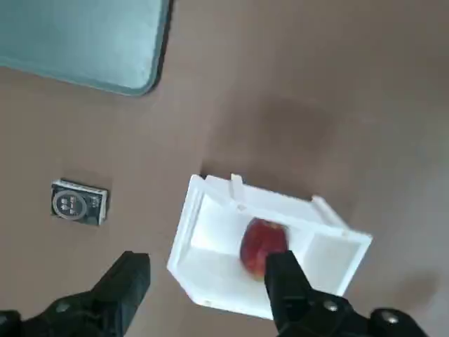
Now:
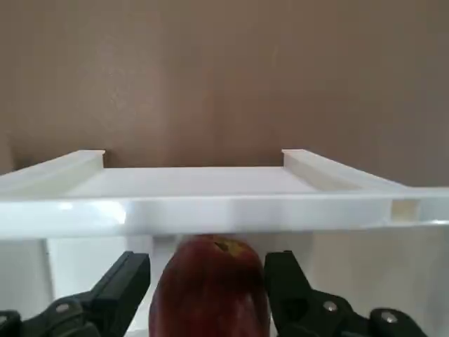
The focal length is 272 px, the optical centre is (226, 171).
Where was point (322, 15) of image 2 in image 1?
[347, 146]
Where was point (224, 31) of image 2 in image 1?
[305, 142]
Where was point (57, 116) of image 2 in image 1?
[226, 157]
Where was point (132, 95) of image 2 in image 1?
[259, 157]
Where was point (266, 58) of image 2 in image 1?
[318, 157]
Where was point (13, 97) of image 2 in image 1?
[212, 145]
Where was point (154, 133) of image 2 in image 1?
[262, 174]
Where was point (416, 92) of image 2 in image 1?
[377, 186]
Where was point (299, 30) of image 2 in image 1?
[336, 149]
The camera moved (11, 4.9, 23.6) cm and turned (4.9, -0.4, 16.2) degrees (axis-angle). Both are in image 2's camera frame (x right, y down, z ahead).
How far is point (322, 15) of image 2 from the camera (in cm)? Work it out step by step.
Match in image 1: (347, 146)
Lens distortion: small
Without the rotation = (347, 146) rotated by (-4.9, 0.4, -16.2) degrees = (340, 136)
Shift in y = 136 - 15 = 121 px
Pixels from centre = 136 - 171 = -35 px
Depth = (focal length · move down - pixels from centre · move ahead) / shift = (272 · 4.9 - (-35) · 23.6) / 121 = (1332.8 - (-826)) / 121 = 2158.8 / 121 = 17.8 cm
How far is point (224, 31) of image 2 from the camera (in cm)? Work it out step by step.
Match in image 1: (305, 142)
Lens distortion: small
Without the rotation = (305, 142) rotated by (-4.9, 0.4, -16.2) degrees = (298, 144)
Shift in y = 144 - 31 = 113 px
Pixels from centre = 144 - 171 = -27 px
Depth = (focal length · move down - pixels from centre · move ahead) / shift = (272 · 4.9 - (-27) · 23.6) / 113 = (1332.8 - (-637.2)) / 113 = 1970 / 113 = 17.4 cm
